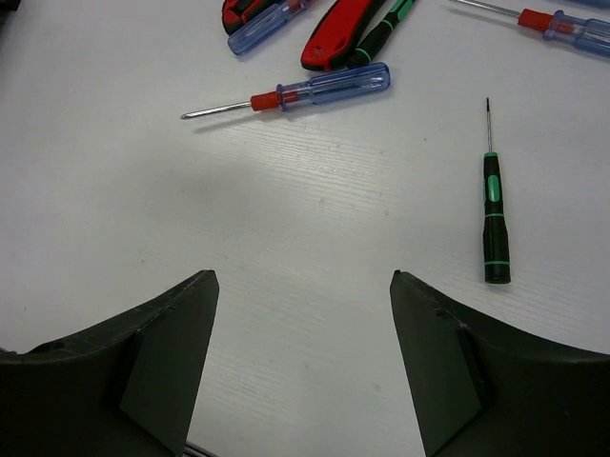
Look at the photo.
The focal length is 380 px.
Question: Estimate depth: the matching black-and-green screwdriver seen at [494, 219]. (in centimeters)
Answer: 26.5 centimetres

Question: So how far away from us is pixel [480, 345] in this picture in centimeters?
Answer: 7.4 centimetres

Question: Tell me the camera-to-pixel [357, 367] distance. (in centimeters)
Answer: 27.7 centimetres

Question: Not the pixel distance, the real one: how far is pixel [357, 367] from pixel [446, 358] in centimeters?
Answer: 20.1 centimetres

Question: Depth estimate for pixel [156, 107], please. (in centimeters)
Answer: 36.5 centimetres

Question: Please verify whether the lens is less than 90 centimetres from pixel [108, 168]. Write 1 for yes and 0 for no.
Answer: 1

